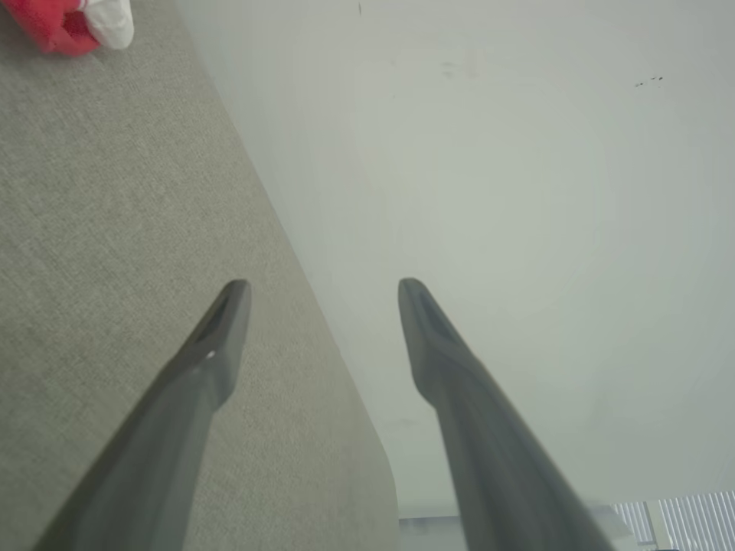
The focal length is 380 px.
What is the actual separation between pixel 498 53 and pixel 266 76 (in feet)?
1.045

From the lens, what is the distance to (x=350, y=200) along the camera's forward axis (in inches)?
24.28

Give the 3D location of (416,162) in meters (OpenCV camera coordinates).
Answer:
(0.074, -0.175, 0.584)

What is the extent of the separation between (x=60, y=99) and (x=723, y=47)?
751 millimetres

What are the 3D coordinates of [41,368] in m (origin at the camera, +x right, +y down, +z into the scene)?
(-0.131, 0.038, 0.139)

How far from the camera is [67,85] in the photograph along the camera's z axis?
174 millimetres

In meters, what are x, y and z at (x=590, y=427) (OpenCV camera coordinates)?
(0.545, 0.373, 0.965)

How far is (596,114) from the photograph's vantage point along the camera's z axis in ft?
1.816

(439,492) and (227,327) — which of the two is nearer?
(227,327)

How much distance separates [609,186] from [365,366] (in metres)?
0.566

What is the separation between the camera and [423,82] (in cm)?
52.0

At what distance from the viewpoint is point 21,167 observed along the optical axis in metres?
0.144

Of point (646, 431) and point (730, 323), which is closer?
point (730, 323)

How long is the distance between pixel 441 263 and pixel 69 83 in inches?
23.29

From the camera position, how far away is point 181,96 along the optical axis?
28.4 cm

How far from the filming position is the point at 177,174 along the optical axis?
249 millimetres

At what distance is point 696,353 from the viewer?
82.8 cm

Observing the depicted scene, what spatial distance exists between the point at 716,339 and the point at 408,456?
74.4cm

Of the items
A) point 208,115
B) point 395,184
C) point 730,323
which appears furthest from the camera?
point 730,323

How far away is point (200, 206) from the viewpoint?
0.269 metres

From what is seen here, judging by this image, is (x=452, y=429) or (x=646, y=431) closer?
(x=452, y=429)

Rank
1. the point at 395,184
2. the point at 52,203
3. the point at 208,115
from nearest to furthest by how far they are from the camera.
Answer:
the point at 52,203 → the point at 208,115 → the point at 395,184

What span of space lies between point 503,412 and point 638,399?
3.496ft
